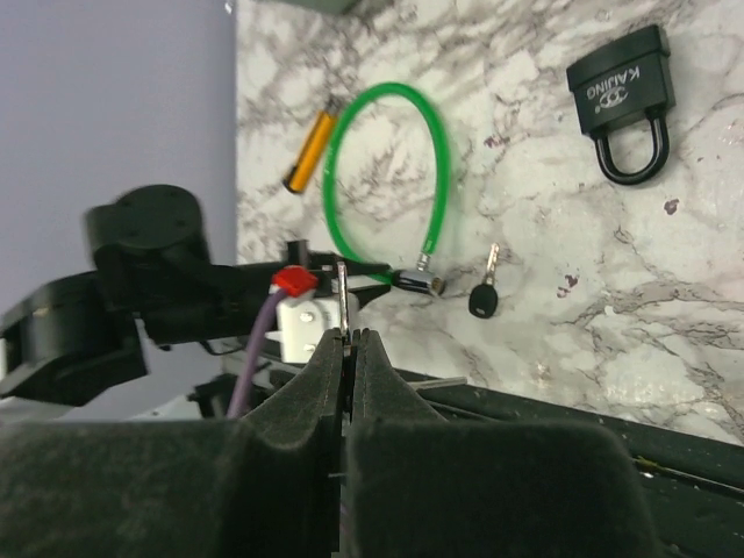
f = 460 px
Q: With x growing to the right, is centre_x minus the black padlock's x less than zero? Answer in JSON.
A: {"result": "yes"}
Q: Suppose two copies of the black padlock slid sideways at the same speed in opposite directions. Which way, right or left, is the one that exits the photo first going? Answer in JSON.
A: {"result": "right"}
